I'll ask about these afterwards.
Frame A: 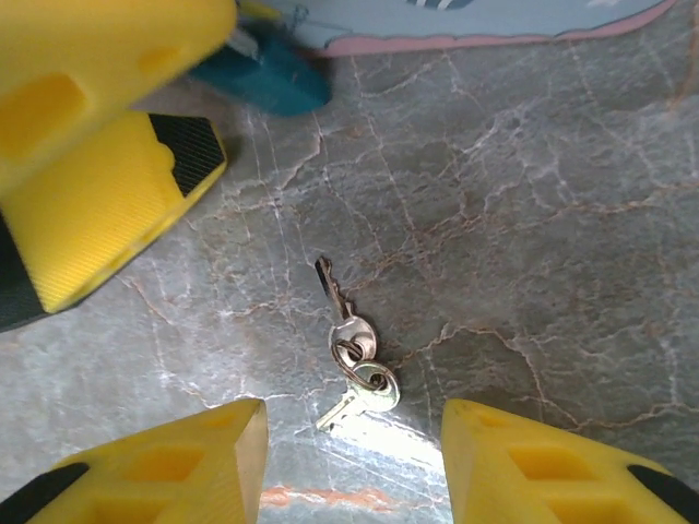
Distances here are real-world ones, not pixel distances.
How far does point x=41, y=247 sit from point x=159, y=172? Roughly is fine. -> 3 centimetres
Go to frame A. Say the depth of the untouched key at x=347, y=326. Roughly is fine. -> 11 centimetres
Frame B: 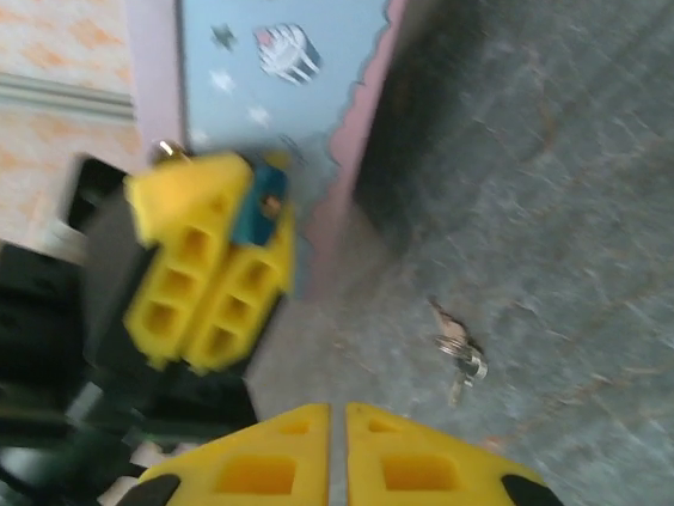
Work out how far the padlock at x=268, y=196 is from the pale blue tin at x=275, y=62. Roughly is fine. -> 4 centimetres
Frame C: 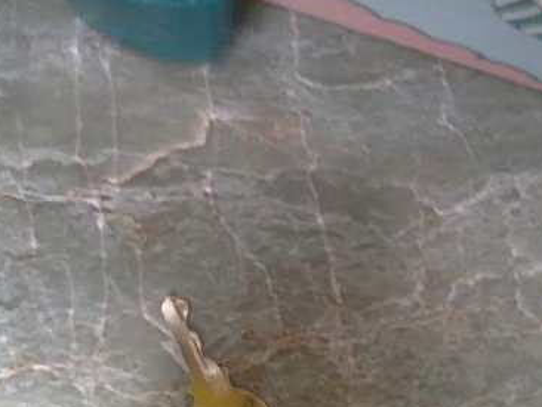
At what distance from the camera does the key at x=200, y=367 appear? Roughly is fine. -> 9 centimetres
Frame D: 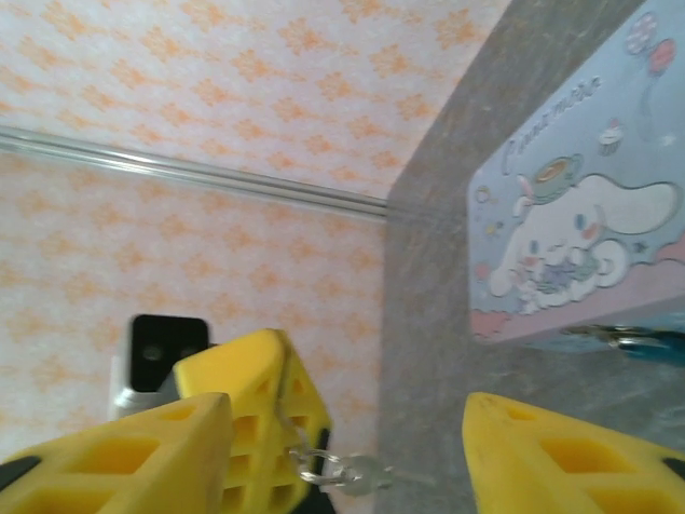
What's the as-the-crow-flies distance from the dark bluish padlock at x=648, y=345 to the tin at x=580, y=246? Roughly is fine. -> 6 centimetres
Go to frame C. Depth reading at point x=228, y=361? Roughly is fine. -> 9 centimetres
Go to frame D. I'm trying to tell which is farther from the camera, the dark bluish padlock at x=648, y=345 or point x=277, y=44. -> Point x=277, y=44
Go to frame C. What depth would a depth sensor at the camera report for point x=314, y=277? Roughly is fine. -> 9 centimetres
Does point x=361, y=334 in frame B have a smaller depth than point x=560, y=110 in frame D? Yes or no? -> No
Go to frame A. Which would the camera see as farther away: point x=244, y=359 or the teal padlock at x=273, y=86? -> Point x=244, y=359
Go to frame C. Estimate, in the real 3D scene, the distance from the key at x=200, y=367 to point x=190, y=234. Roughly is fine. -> 2 centimetres
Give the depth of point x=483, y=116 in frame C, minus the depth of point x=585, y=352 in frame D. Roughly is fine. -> -18 centimetres
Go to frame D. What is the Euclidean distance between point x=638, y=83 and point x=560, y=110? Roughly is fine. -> 5 centimetres
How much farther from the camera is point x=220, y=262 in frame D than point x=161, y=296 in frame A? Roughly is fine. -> 65 centimetres
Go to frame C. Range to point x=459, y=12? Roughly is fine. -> 7 centimetres
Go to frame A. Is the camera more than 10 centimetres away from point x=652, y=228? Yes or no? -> No
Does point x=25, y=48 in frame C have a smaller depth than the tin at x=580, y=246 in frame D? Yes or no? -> Yes
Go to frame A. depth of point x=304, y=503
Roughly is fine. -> 12 centimetres
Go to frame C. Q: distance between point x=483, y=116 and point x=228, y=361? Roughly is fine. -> 6 centimetres
